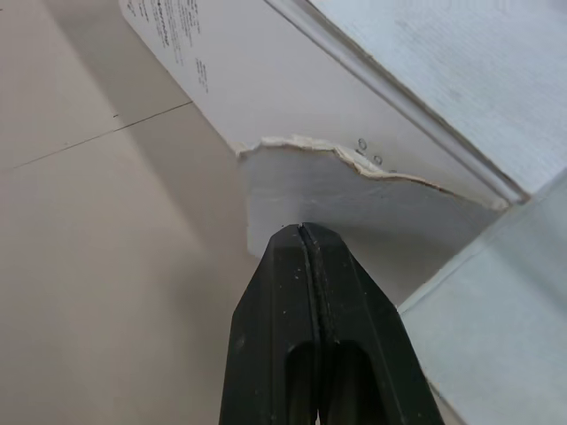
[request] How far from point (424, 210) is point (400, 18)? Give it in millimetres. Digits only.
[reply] 53
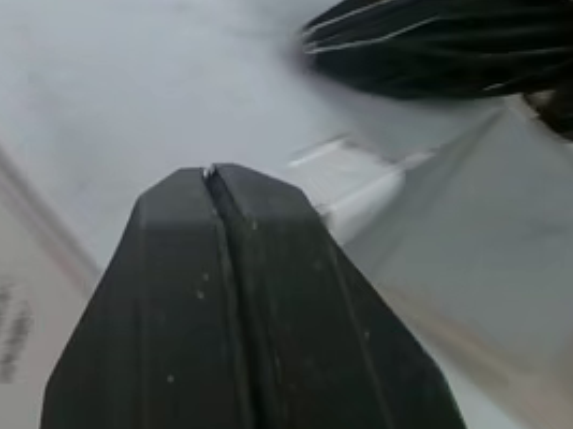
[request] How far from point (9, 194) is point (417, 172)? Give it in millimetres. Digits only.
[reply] 106
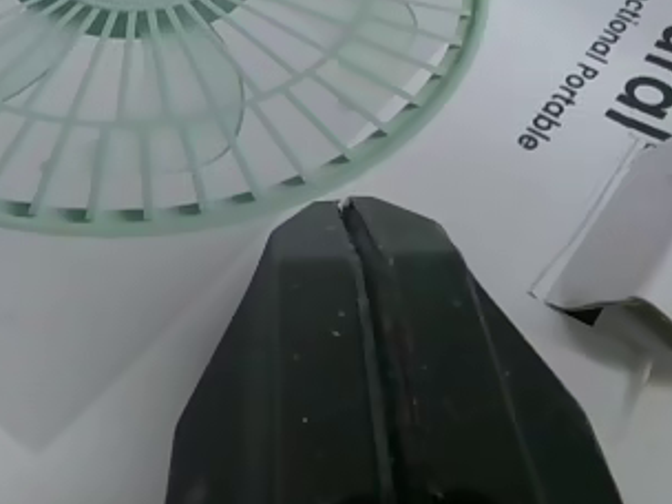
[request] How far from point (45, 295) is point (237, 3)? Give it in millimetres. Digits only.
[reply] 55
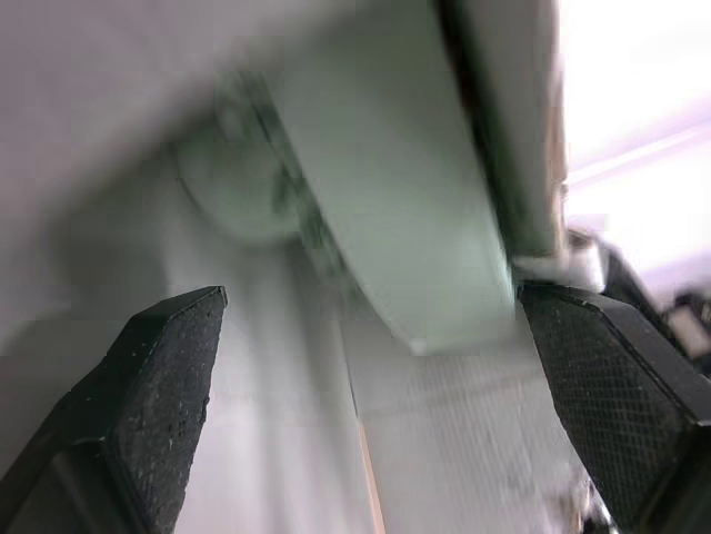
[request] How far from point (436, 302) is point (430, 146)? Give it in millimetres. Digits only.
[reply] 33
